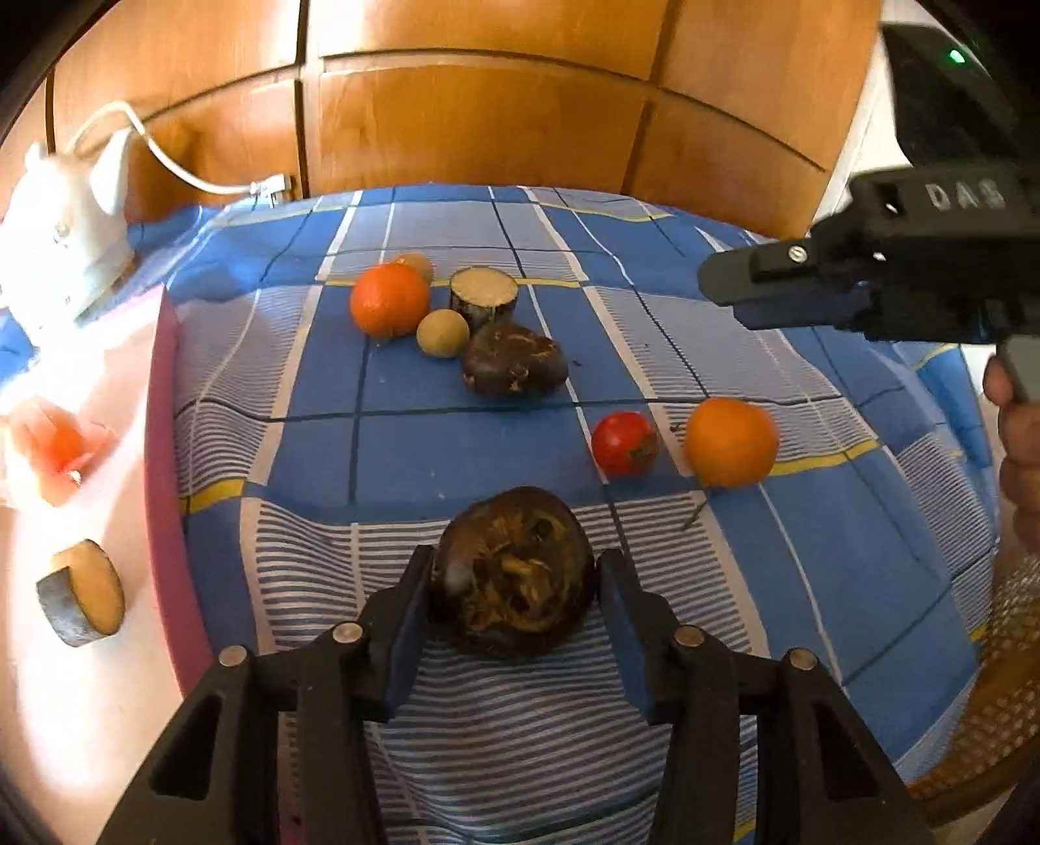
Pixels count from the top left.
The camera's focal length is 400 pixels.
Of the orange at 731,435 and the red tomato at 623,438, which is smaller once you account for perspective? The red tomato.
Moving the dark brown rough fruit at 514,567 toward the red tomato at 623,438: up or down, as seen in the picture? Up.
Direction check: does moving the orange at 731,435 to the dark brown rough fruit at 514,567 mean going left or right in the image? Left.
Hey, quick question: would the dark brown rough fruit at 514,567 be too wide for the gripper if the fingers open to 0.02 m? Yes.
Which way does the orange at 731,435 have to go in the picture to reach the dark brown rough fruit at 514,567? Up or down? Down.
